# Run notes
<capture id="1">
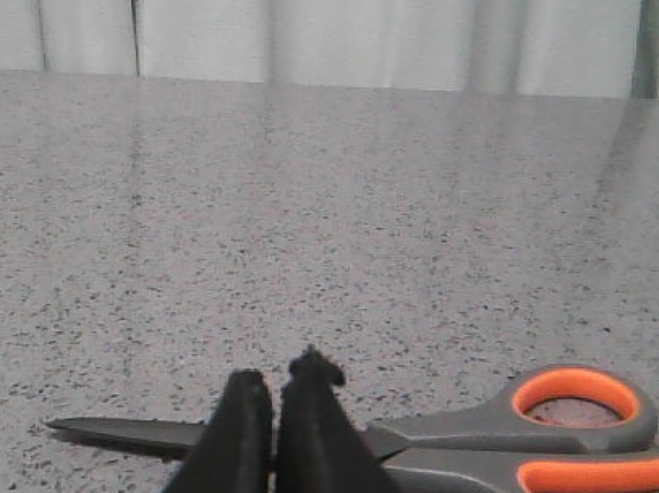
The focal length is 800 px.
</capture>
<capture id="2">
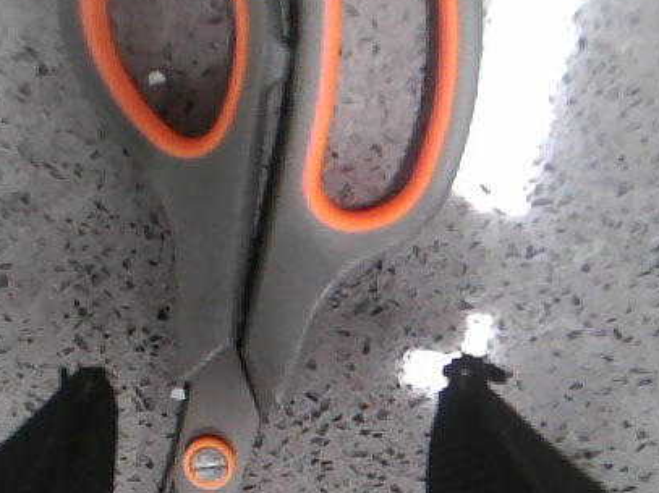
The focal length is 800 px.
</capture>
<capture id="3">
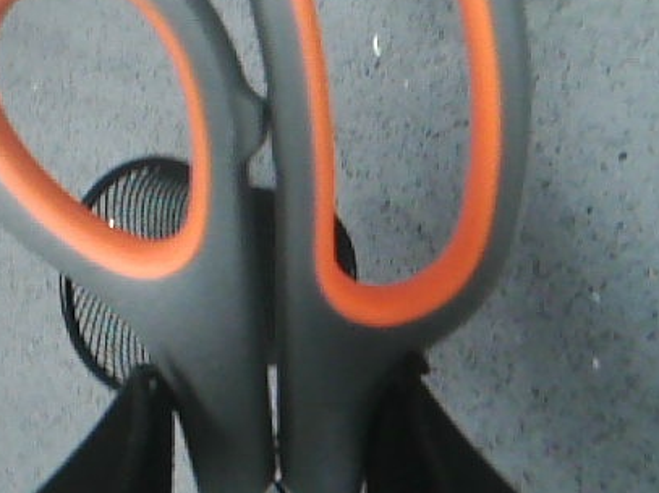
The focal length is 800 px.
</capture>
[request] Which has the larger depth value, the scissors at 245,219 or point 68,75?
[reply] point 68,75
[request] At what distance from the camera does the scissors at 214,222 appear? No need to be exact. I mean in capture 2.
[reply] 151 millimeters
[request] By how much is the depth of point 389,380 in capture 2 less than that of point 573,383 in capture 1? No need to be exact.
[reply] 110 millimeters
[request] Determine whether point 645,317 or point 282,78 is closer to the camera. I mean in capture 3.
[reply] point 282,78
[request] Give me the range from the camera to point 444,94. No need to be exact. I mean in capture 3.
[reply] 346 millimeters
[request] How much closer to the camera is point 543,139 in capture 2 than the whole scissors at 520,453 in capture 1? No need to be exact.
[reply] 83 millimeters
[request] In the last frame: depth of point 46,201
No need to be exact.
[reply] 104 millimeters
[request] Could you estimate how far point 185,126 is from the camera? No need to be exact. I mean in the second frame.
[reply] 158 millimeters
